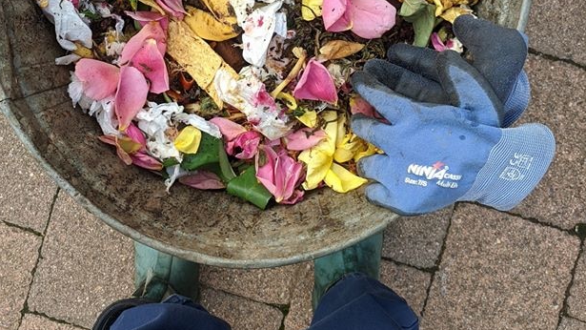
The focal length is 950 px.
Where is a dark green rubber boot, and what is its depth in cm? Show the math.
Position in the image: (347, 264)
Endpoints: (313, 284), (381, 244)
Span in pixels = √((381 - 313)² + (284 - 244)²) = 79 px
Actual span ≈ 10.0 cm
Distance = focal length × actual span / span in pixels = 950 × 10.0 / 79 = 120.3 cm
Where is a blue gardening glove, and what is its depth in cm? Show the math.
Position in the image: (449, 144)
Endpoints: (352, 125), (548, 163)
Span in pixels = √((548 - 352)² + (163 - 125)²) = 200 px
Actual span ≈ 19.5 cm
Distance = focal length × actual span / span in pixels = 950 × 19.5 / 200 = 92.6 cm
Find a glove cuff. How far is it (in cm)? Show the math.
Position in the image: (514, 167)
Endpoints: (482, 203), (547, 127)
Span in pixels = √((547 - 482)² + (203 - 127)²) = 100 px
Actual span ≈ 9.9 cm
Distance = focal length × actual span / span in pixels = 950 × 9.9 / 100 = 94.0 cm
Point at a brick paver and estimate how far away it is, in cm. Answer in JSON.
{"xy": [498, 293], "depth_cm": 126.6}
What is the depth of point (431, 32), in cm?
104.4
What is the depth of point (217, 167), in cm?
106.3
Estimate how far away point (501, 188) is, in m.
0.954
